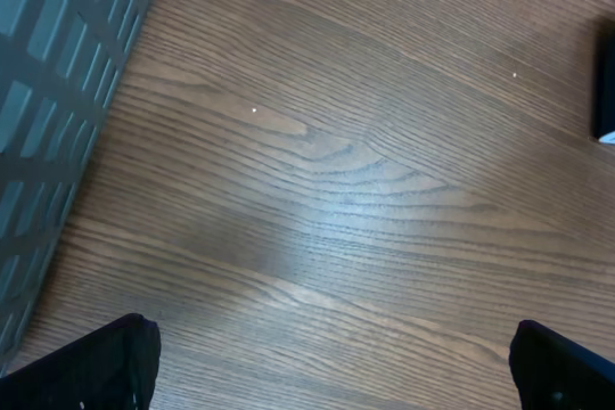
With respect to the gripper tips, the lateral displacement of the grey basket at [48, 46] is 10.4 cm to the left.
In camera coordinates, the grey basket has a depth of 13.6 cm.
